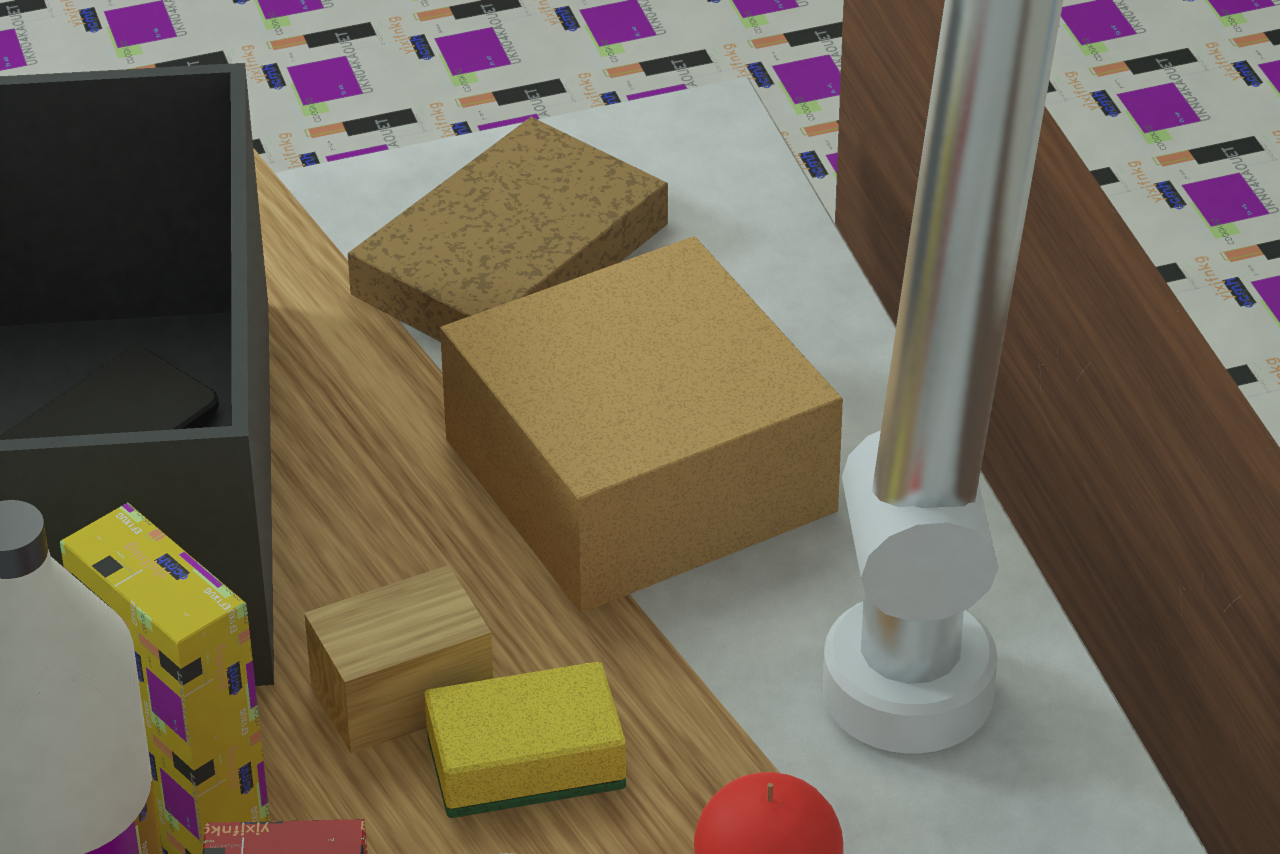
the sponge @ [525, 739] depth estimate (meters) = 1.77
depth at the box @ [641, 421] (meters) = 1.87
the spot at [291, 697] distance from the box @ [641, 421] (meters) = 0.23
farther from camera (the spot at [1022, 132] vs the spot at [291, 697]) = spot at [291, 697]
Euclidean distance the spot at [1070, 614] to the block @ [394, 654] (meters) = 0.46
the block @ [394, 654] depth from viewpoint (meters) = 1.79
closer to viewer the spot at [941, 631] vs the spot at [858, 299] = spot at [941, 631]
